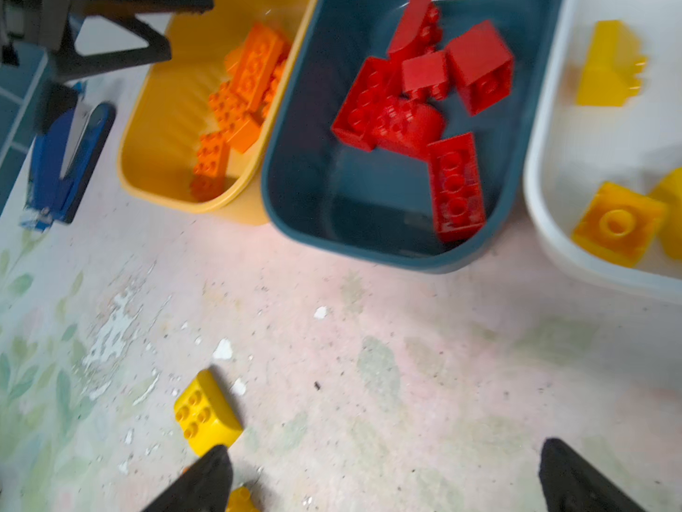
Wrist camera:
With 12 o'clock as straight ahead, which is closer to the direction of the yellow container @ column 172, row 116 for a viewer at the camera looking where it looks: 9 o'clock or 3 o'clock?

9 o'clock

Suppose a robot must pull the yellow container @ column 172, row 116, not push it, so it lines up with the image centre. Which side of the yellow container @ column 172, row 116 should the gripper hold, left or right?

right

